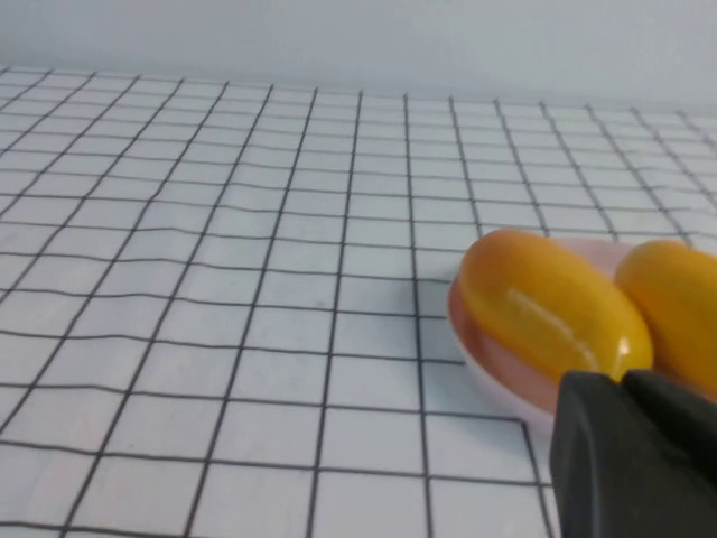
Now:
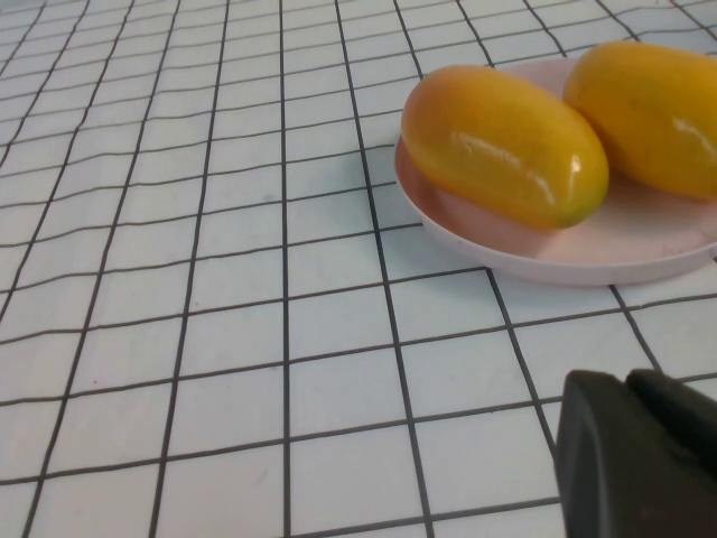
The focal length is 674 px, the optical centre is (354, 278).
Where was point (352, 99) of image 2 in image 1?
[411, 230]
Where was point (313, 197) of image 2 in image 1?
[362, 314]
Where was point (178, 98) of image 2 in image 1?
[250, 192]
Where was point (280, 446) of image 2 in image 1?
out of view
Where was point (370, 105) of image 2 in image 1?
[427, 240]
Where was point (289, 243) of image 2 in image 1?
[334, 353]
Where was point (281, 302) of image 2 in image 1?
[319, 408]
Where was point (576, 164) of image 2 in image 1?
[624, 347]
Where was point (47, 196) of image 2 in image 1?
[112, 256]
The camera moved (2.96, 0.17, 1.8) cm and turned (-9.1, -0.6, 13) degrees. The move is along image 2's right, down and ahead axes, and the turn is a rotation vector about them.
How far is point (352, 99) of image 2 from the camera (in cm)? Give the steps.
Match in image 1: (411, 230)
Lens distortion: small
With the camera's turn undone = (411, 230) rotated by (9.1, 0.6, -13) degrees = (395, 108)
Disparity in x = 395 − 352 = 43 px
Pixels from centre = 395 − 354 = 41 px
Depth = (focal length × move right − pixels from centre × move ahead) ÷ disparity = (674 × 2.96 − 41 × 1.8) ÷ 43 = (1995.04 − 73.8) ÷ 43 = 1921.24 ÷ 43 = 44.7 cm
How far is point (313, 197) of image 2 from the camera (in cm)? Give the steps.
Match in image 1: (362, 314)
Lens distortion: small
With the camera's turn undone = (362, 314) rotated by (9.1, 0.6, -13) degrees = (365, 204)
Disparity in x = 365 − 313 = 52 px
Pixels from centre = 365 − 354 = 11 px
Depth = (focal length × move right − pixels from centre × move ahead) ÷ disparity = (674 × 2.96 − 11 × 1.8) ÷ 52 = (1995.04 − 19.8) ÷ 52 = 1975.24 ÷ 52 = 38.0 cm
